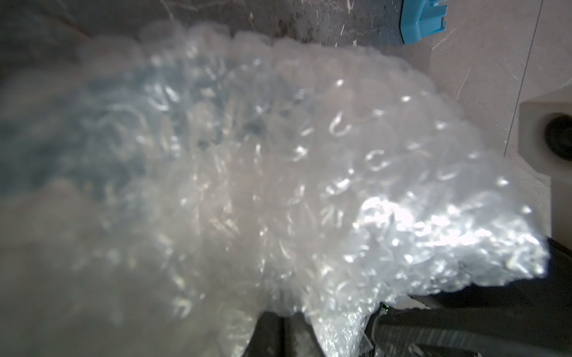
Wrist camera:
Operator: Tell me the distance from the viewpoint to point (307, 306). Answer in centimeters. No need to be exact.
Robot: 8 cm
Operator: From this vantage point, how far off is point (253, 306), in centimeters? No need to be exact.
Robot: 8 cm
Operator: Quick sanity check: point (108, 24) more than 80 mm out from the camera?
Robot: no
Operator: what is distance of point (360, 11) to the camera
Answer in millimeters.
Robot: 144 mm
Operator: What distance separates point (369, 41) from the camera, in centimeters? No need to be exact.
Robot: 17 cm
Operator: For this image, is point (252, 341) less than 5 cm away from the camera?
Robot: no
